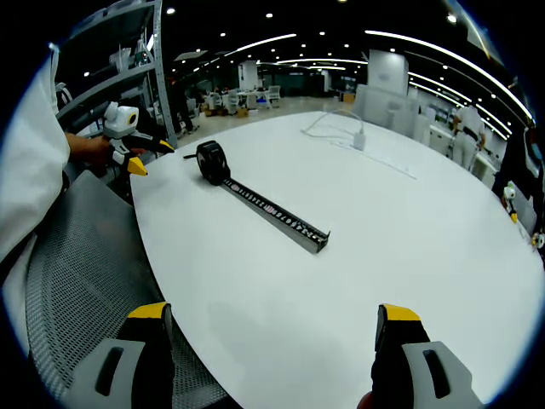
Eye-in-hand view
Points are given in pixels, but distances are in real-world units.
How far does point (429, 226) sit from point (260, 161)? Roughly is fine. Best guess: 40 cm.
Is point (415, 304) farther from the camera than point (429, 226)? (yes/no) no
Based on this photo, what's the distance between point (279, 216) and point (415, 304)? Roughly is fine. Around 23 cm.
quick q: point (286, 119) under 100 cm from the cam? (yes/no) yes
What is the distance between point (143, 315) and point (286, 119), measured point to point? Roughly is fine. It comes to 87 cm.
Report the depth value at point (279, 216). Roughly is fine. It's roughly 27 cm from the lens.
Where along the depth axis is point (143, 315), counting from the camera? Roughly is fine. Somewhere near 7 cm.
